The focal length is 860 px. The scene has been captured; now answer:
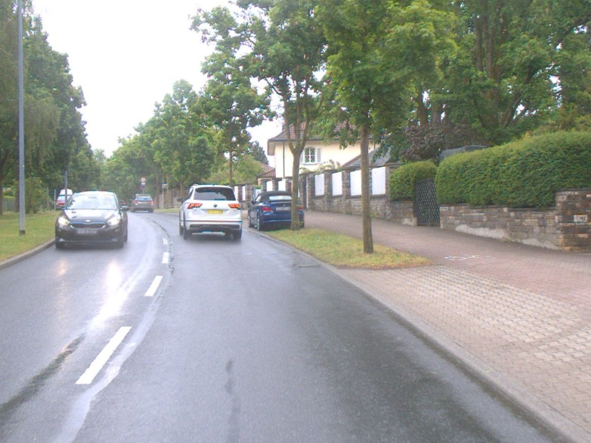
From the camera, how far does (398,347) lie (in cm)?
855

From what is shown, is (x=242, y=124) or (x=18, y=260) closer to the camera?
(x=18, y=260)

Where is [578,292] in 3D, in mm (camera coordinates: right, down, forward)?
(3713, 883, 11380)

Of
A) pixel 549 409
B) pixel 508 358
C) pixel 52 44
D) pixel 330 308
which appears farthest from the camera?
pixel 52 44

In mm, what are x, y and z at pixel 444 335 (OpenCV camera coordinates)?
(1600, 1164, 9290)

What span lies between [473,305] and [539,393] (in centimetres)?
447

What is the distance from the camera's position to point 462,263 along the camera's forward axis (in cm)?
1595

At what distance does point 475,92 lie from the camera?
33.6 meters

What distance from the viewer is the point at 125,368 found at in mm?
7509

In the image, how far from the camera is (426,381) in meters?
7.10

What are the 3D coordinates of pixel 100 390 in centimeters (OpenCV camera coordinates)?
(-148, 123, 658)

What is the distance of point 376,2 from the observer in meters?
17.9

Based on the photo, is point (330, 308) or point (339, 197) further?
point (339, 197)

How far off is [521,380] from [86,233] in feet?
59.3

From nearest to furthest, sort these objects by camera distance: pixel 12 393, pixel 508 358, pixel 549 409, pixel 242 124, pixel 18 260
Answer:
pixel 549 409, pixel 12 393, pixel 508 358, pixel 18 260, pixel 242 124

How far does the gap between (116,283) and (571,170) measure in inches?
411

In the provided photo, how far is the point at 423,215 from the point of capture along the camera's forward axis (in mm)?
30869

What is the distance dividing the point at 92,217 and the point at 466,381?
17.6 metres

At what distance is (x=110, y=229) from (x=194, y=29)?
27.7ft

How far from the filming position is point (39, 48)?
42.8 meters

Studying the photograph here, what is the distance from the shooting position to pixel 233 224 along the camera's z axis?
25965mm

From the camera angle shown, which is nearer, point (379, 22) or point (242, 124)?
point (379, 22)

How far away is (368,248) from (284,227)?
10903 millimetres
